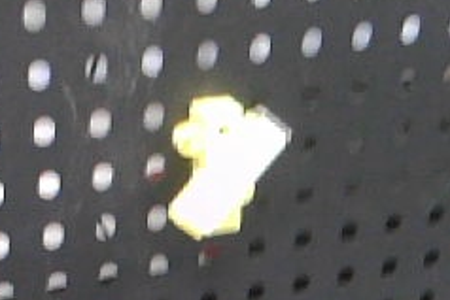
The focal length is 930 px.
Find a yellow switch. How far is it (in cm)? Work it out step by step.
Position in the image: (231, 144)
Opposite edges: (179, 227), (245, 110)
Size in the image = √((245 - 179)² + (227 - 110)²) = 134 px
True size ≈ 3.8 cm
Depth = focal length × true size / size in the image = 930 × 3.8 / 134 = 26.4 cm
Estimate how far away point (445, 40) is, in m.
0.282
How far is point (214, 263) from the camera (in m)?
0.286
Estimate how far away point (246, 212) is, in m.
0.282
